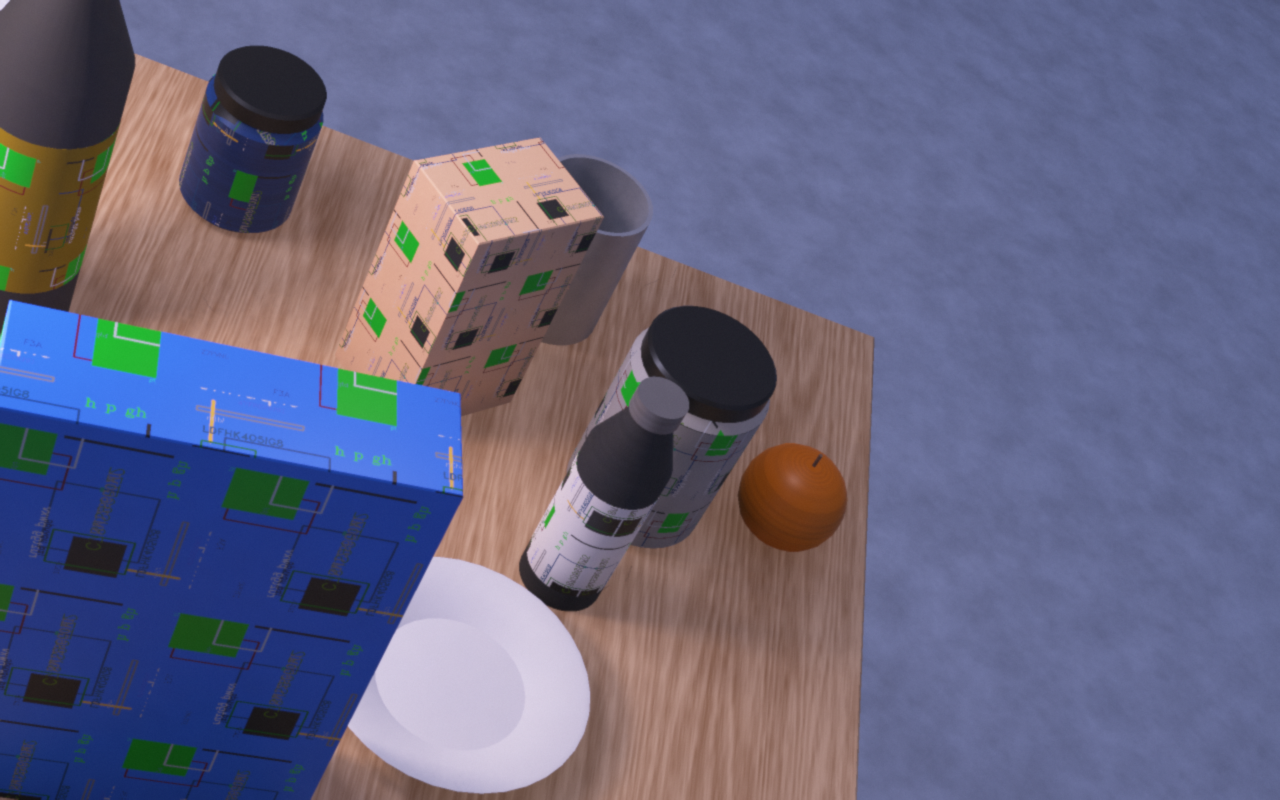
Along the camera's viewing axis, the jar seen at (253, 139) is 1.24 meters out.
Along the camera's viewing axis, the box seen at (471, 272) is 1.14 meters out.
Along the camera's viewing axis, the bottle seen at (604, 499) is 1.13 meters out.
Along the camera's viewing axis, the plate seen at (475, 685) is 1.13 meters out.
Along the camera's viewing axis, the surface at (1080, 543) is 2.39 meters out.
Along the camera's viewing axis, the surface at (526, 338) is 1.24 meters out.
